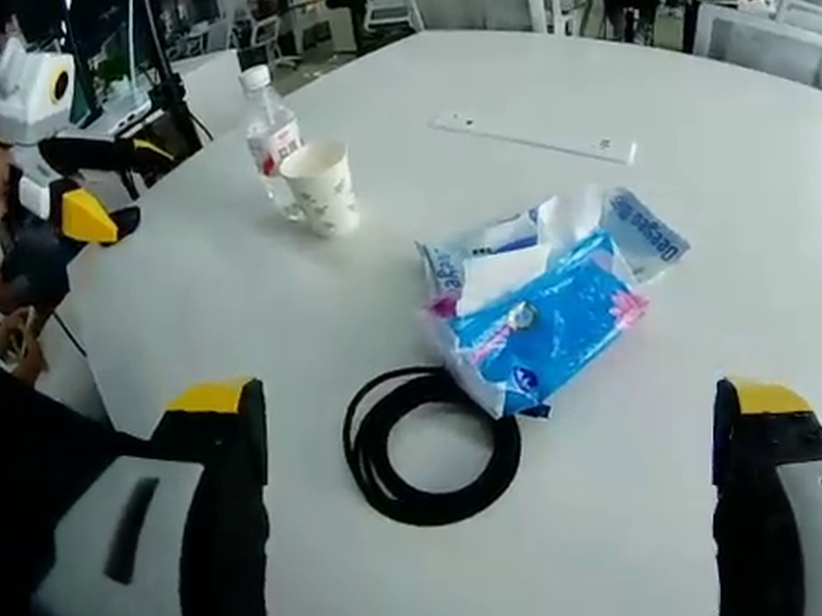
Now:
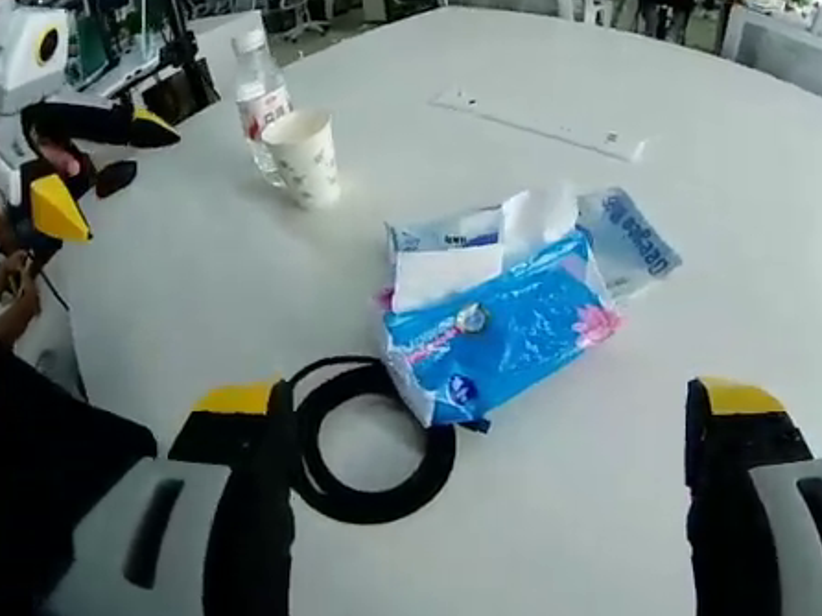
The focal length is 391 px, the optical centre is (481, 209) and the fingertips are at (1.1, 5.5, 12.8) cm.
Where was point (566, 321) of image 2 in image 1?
[603, 307]
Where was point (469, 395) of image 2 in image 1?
[531, 383]
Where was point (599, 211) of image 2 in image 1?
[609, 210]
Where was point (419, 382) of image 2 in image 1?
[484, 378]
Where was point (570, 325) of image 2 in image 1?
[607, 310]
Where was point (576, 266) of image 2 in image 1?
[603, 259]
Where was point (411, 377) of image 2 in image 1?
[477, 374]
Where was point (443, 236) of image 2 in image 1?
[470, 250]
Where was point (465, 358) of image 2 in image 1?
[521, 351]
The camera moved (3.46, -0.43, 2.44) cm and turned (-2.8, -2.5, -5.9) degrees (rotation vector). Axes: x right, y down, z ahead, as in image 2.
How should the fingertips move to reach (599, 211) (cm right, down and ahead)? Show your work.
Same point in image 1: (609, 210)
Lens distortion: small
Without the rotation = (609, 210) rotated by (2.8, 2.5, 5.9) degrees = (628, 205)
Parallax in x = 628 - 599 = 29 px
Pixels from centre = 628 - 481 = 147 px
Depth = (focal length × move right - pixels from centre × move ahead) / parallax = (391 × 3.46 - 147 × 2.44) / 29 = (1352.86 - 358.68) / 29 = 994.18 / 29 = 34.3 cm
Right of the camera ≈ 10.7 cm
Down from the camera ≈ 0.1 cm
Offset = (right, down, depth) - fingertips = (10.7, 0.1, 34.3) - (1.1, 5.5, 12.8) = (9.6, -5.4, 21.5) cm
Between the fingers? no
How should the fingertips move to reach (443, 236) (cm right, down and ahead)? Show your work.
Same point in image 1: (470, 250)
Lens distortion: small
Without the rotation = (470, 250) rotated by (2.8, 2.5, 5.9) degrees = (484, 230)
Parallax in x = 484 - 443 = 41 px
Pixels from centre = 484 - 481 = 3 px
Depth = (focal length × move right - pixels from centre × move ahead) / parallax = (391 × 3.46 - 3 × 2.44) / 41 = (1352.86 - 7.32) / 41 = 1345.54 / 41 = 32.8 cm
Right of the camera = (x - centre x) × depth / focal length = (443 - 481) × 32.8 / 391 = -3.2 cm
Down from the camera = (y - centre y) × depth / focal length = (236 - 209) × 32.8 / 391 = 2.3 cm
Offset = (right, down, depth) - fingertips = (-3.2, 2.3, 32.8) - (1.1, 5.5, 12.8) = (-4.3, -3.2, 20.0) cm
Between the fingers? no
